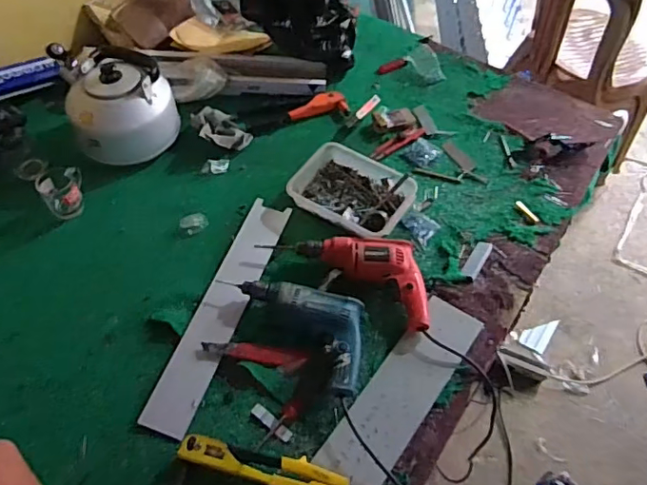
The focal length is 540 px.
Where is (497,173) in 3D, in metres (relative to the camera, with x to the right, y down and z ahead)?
(0.367, -0.146, 1.151)

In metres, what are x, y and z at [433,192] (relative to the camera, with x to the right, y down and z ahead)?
(0.225, -0.102, 1.114)

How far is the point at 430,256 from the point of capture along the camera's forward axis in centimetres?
101.9

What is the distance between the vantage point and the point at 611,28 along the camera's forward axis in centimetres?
143.4

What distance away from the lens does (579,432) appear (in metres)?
1.51

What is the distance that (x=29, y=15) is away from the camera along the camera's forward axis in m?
1.24

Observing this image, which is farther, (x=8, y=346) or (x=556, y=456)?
(x=556, y=456)

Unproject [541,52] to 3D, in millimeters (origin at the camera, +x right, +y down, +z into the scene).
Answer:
(646, -561, 1611)

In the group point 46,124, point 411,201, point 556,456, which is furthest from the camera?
point 556,456

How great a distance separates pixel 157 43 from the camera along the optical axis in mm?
1302

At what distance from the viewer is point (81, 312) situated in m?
0.92

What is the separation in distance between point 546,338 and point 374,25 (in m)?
1.03

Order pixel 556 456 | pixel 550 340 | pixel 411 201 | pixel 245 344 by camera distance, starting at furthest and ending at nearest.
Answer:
pixel 550 340
pixel 556 456
pixel 411 201
pixel 245 344

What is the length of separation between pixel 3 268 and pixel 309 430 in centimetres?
61.4

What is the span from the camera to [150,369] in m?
0.87

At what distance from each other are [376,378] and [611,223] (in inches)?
55.45

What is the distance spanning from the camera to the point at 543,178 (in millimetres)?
1144

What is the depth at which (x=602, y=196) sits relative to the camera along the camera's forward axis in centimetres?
195.1

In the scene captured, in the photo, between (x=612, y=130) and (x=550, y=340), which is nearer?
(x=612, y=130)

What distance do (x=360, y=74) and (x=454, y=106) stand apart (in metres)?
0.24

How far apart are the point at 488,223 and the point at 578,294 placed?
83.7 centimetres

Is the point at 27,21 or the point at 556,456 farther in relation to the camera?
the point at 556,456

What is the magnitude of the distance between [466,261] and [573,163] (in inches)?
14.66
